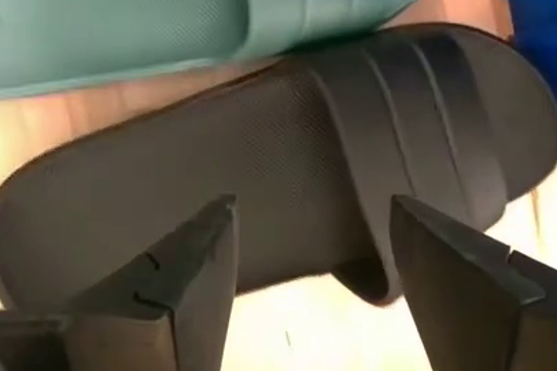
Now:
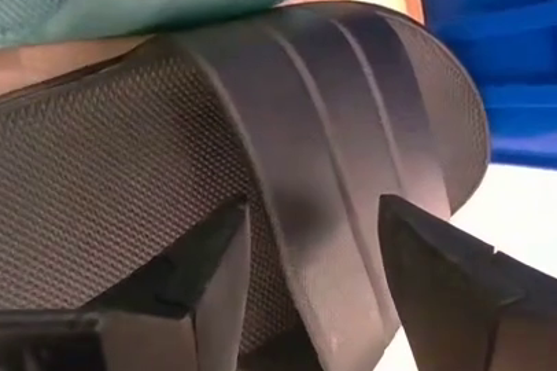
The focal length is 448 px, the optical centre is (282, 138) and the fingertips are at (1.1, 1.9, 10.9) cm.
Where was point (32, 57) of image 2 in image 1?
[221, 68]
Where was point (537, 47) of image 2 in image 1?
out of view
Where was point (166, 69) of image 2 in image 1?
[293, 81]
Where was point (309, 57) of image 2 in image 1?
[388, 73]
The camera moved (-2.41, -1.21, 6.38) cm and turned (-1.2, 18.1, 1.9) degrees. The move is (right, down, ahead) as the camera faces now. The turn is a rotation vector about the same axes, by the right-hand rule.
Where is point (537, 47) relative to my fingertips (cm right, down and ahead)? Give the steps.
In image 1: out of view, so can't triangulate
Depth by eye ≈ 17.3 cm
Right of the camera = (x - centre x) * depth / focal length = (537 - 282) * 17.3 / 448 = 9.8 cm
Down from the camera = (y - centre y) * depth / focal length = (47 - 138) * 17.3 / 448 = -3.5 cm
From the fingertips = (right, down, depth) - fingertips = (9.8, -3.5, 17.3) - (1.1, 1.9, 10.9) = (8.7, -5.4, 6.4) cm
Between the fingers? no
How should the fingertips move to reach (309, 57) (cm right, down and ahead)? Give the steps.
In image 1: (388, 73)
Lens distortion: small
Without the rotation = (388, 73) rotated by (1.2, -18.1, -1.9) degrees = (242, 64)
Disparity in x = 242 - 309 = -67 px
Pixels from centre = 242 - 282 = -40 px
Depth = (focal length * move right - pixels from centre * move ahead) / disparity = (448 * (-2.41) - (-40) * 6.38) / (-67) = (-1079.68 - (-255.2)) / (-67) = -824.48 / (-67) = 12.3 cm
Right of the camera = (x - centre x) * depth / focal length = (309 - 282) * 12.3 / 448 = 0.7 cm
Down from the camera = (y - centre y) * depth / focal length = (57 - 138) * 12.3 / 448 = -2.2 cm
From the fingertips = (right, down, depth) - fingertips = (0.7, -2.2, 12.3) - (1.1, 1.9, 10.9) = (-0.4, -4.1, 1.4) cm
Between the fingers? no
